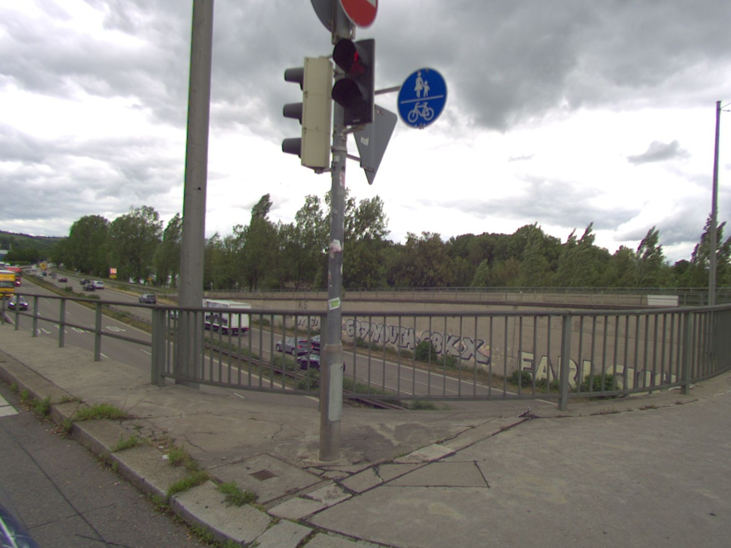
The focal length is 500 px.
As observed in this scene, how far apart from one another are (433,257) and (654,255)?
2413cm

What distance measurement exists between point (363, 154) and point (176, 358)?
3982cm

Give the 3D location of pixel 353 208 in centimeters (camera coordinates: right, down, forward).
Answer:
(-180, -996, 7817)

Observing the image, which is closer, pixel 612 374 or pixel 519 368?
pixel 612 374

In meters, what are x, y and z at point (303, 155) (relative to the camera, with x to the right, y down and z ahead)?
(-0.48, -0.90, 3.88)

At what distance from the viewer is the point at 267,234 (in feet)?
260

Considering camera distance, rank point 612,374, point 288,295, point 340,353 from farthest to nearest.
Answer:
point 288,295
point 340,353
point 612,374

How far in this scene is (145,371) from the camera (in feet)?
114

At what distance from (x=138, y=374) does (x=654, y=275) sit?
131 ft

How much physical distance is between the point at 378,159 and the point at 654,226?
44.3m

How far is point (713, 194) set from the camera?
27418 mm

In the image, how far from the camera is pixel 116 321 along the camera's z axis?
62.7 m

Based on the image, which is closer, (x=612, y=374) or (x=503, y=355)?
(x=612, y=374)

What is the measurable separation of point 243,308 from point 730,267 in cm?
4256

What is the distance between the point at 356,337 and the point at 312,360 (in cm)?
921

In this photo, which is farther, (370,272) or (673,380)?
(370,272)

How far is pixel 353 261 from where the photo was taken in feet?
224

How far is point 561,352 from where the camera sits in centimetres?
3447

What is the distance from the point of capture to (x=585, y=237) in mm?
44988

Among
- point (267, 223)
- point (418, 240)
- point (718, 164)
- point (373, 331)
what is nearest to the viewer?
point (718, 164)

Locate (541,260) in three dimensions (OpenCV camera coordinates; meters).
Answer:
(17.32, -1.34, 47.84)

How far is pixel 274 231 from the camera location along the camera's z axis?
7996 cm

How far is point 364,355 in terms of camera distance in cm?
4626
